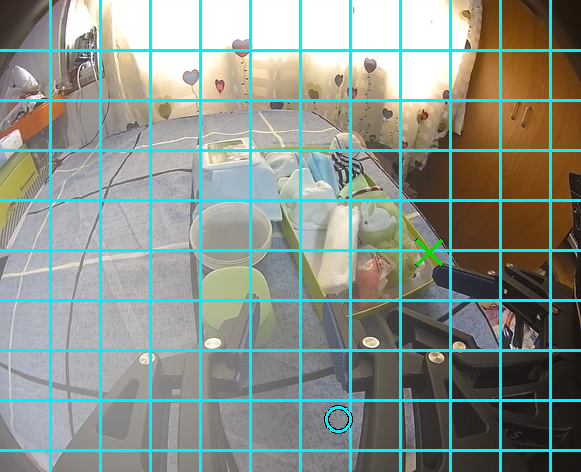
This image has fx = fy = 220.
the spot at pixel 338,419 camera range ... 5 in.
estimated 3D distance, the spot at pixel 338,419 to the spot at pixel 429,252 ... 8 in.
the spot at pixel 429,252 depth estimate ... 9 in.
